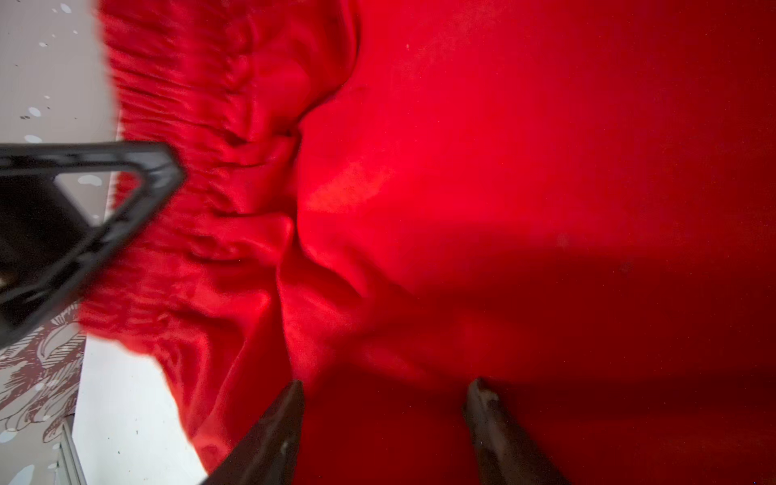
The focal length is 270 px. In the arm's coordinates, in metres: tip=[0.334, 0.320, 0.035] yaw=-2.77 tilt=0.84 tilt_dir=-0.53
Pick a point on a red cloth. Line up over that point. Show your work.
Red cloth: pixel (478, 189)
Where the gripper would land: (399, 384)
Error right in the picture ≈ 0.032 m
Error up in the picture ≈ 0.066 m
Picture right, in the arm's axes = (cos(yaw), sin(yaw)) = (cos(-2.77), sin(-2.77)) = (-0.932, -0.363)
Picture up, in the arm's axes = (-sin(yaw), cos(yaw)) = (0.363, -0.932)
Move = error right × picture right + error up × picture up = 0.032 × (-0.932, -0.363) + 0.066 × (0.363, -0.932) = (-0.006, -0.073) m
Goal = tip + move = (0.334, 0.320) + (-0.006, -0.073) = (0.328, 0.247) m
Length of the move = √((-0.006)² + (-0.073)²) = 0.073 m
Already lined up (within 0.02 m)? 0.073 ≥ 0.02, so no
